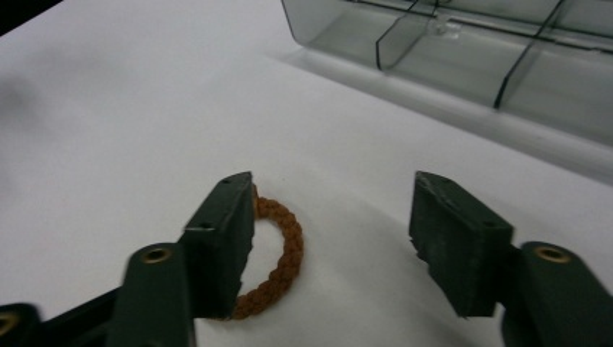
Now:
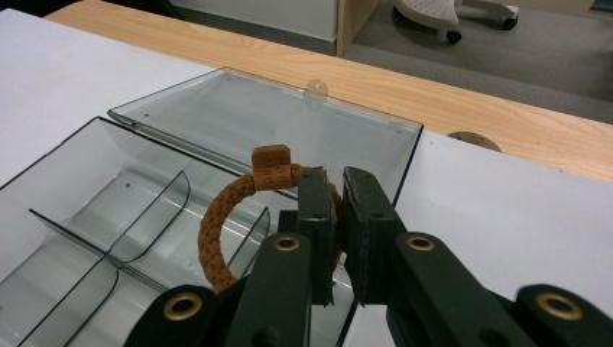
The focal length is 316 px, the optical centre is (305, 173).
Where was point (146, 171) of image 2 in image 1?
out of view
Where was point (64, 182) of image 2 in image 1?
out of view
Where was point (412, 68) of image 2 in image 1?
out of view
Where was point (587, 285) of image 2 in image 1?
out of view
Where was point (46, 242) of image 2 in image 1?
[345, 11]
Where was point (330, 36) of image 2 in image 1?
out of view
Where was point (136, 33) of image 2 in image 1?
out of view
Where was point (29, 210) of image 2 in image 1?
out of view
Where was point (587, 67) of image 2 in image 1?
out of view
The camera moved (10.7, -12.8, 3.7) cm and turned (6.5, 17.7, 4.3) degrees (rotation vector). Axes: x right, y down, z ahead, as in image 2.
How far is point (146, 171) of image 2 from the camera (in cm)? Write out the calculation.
Match in image 1: out of view, so can't triangulate
Depth: about 21.3 cm
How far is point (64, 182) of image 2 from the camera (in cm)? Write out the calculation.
Match in image 1: out of view, so can't triangulate
Depth: about 18.5 cm
